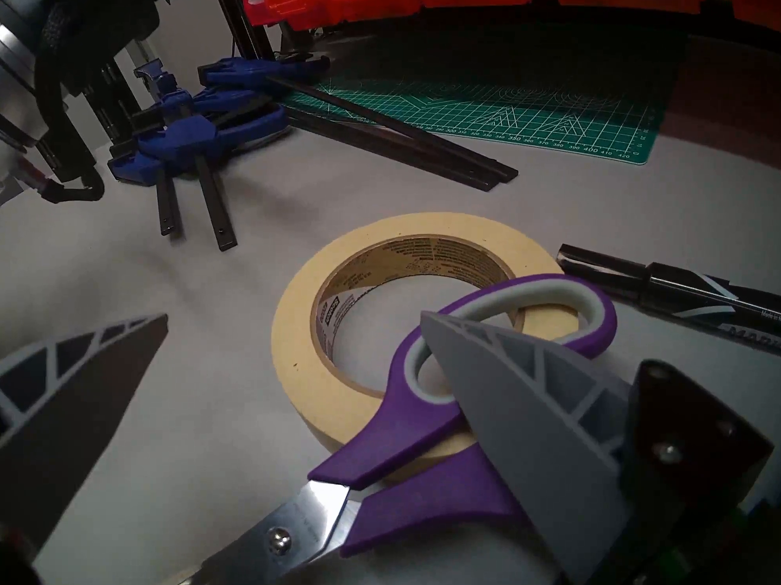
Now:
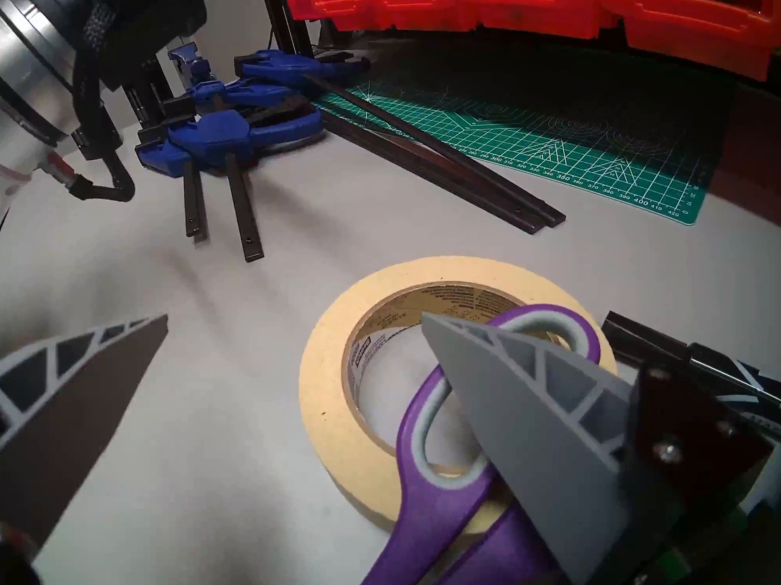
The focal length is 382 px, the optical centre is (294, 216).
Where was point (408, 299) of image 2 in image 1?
[370, 257]
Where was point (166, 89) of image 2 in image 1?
[133, 103]
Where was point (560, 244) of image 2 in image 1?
[515, 195]
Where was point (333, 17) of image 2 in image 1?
[287, 18]
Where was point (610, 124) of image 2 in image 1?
[558, 86]
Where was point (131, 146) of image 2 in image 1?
[104, 162]
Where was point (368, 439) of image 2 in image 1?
[342, 383]
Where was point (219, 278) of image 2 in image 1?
[195, 268]
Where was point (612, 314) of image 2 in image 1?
[565, 246]
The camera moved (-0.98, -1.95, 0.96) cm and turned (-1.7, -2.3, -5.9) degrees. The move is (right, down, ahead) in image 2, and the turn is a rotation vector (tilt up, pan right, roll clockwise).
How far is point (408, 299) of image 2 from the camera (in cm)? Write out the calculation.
Same point in image 1: (370, 257)
Lens distortion: small
With the camera's turn undone = (370, 257) rotated by (1.7, 2.3, 5.9) degrees = (382, 254)
Parallax in y = 254 - 299 = -45 px
Pixels from centre = 254 - 216 = 38 px
Depth = (focal length * move down - pixels from centre * move ahead) / parallax = (382 * (-1.95) - 38 * 0.96) / (-45) = (-744.9 - 36.48) / (-45) = -781.38 / (-45) = 17.4 cm
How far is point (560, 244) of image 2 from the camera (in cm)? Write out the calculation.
Same point in image 1: (515, 195)
Lens distortion: too large to triangulate
Estimated depth: about 19.3 cm
